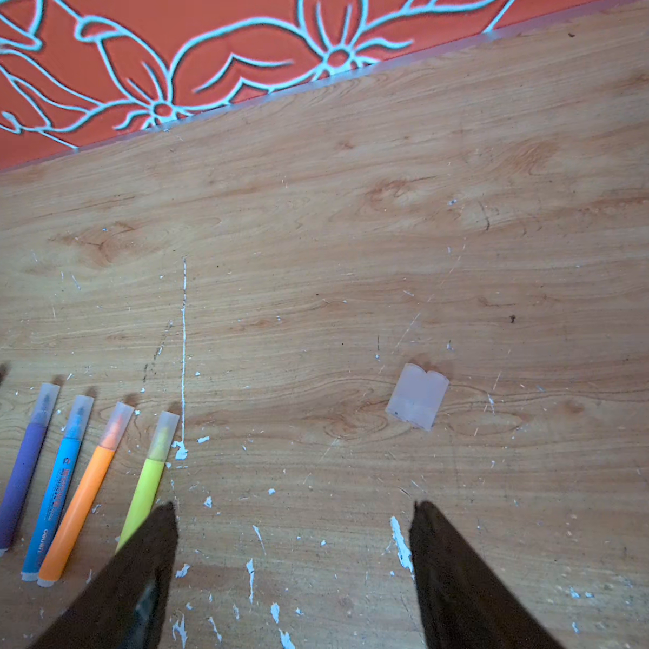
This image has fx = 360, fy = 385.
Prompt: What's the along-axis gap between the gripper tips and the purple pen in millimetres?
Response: About 165 mm.

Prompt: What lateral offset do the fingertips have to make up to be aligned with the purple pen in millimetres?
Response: 237 mm to the left.

